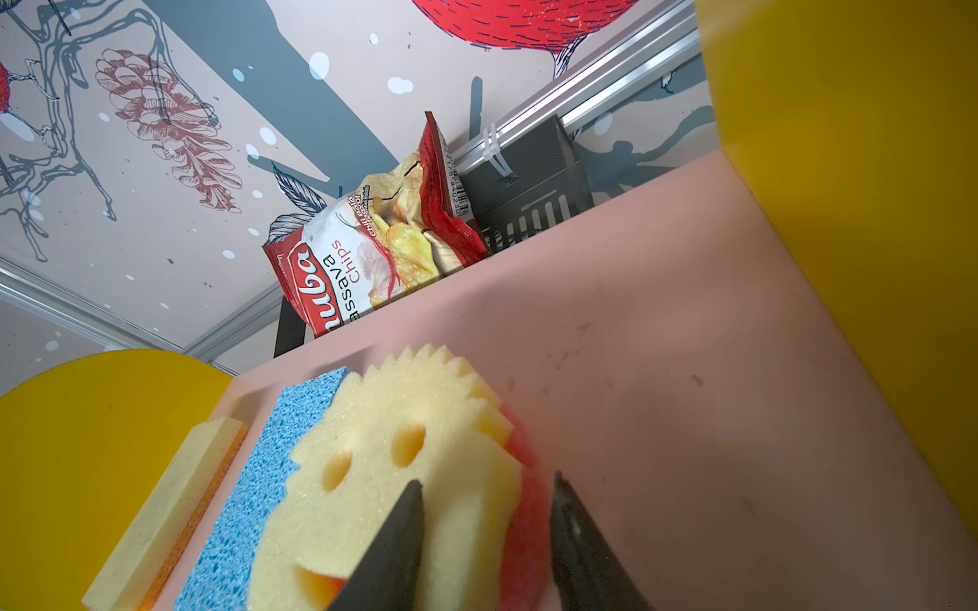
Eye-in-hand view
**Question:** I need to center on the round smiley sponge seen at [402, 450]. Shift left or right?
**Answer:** left

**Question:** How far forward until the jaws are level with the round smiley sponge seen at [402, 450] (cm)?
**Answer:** 1.9

